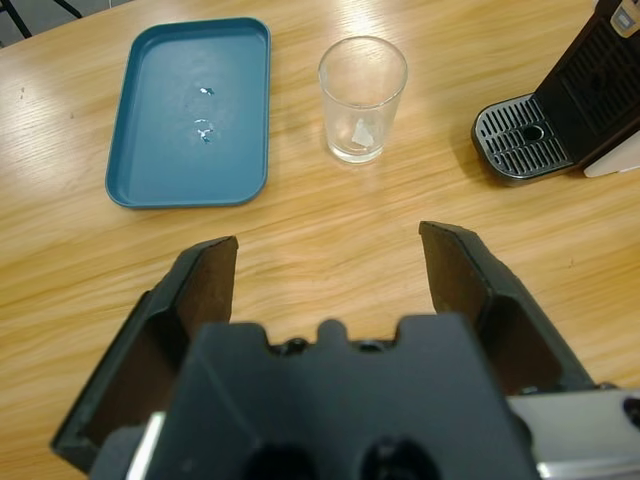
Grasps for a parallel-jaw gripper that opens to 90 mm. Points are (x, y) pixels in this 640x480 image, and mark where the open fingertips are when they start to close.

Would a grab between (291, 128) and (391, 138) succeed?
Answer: No

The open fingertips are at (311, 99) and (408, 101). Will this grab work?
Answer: Yes

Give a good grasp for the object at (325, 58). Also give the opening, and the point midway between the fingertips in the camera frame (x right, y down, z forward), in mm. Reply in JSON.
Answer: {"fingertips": [[311, 86], [411, 91]], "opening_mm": 90, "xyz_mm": [31, -154, 268]}

